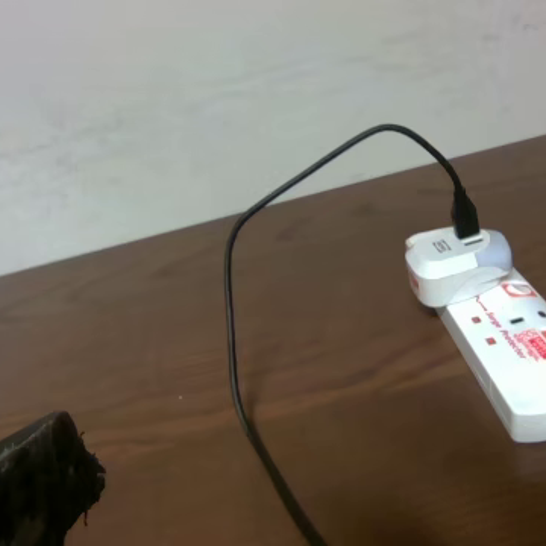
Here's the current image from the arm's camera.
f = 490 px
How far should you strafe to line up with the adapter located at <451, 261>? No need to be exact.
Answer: 4 inches right
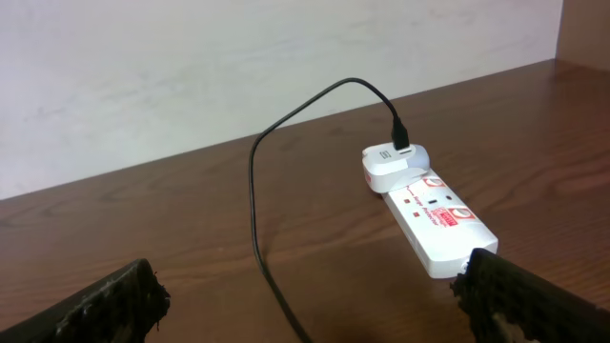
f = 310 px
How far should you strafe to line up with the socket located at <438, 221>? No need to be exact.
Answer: 5 inches right
